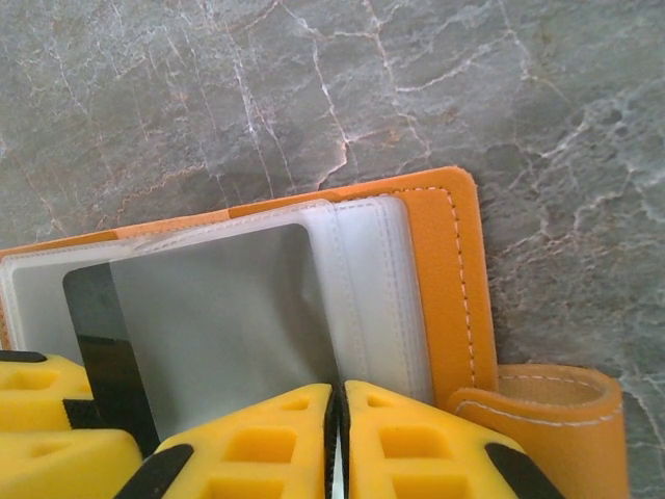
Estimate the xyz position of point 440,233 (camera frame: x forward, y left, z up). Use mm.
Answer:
(76, -19, 2)

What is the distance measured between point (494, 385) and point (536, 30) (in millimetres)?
64

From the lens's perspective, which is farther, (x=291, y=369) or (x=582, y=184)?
(x=291, y=369)

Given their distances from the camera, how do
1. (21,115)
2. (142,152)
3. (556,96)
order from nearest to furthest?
(556,96) → (142,152) → (21,115)

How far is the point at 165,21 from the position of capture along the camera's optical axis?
10.5cm

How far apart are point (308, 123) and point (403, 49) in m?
0.03

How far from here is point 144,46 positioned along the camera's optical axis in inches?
4.30

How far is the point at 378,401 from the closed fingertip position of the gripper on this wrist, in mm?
18

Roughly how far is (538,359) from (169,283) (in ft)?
0.27

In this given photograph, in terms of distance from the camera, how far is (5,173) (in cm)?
15.2

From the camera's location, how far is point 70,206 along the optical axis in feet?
0.45

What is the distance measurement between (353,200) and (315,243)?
0.01m

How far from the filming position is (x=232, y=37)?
9.6cm

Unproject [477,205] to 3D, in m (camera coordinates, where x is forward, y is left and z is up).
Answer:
(0.074, -0.026, 0.007)

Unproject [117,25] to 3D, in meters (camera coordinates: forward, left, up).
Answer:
(0.112, 0.061, 0.062)

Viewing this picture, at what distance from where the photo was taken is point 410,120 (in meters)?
0.08

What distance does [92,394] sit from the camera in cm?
9.2

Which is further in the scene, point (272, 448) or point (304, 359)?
point (304, 359)

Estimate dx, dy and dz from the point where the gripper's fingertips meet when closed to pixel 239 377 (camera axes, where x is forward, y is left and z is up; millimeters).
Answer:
(2, 23, 4)

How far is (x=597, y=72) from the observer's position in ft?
0.22

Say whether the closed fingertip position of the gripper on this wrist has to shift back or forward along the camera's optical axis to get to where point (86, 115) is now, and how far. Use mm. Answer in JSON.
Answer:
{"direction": "forward", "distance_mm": 32}

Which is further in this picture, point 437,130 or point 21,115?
point 21,115

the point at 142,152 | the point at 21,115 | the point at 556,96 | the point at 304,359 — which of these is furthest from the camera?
the point at 21,115

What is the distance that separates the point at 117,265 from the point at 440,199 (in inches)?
3.04

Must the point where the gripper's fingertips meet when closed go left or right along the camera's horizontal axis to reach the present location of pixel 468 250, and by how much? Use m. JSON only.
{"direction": "right", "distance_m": 0.024}

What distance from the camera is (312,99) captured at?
0.296 ft
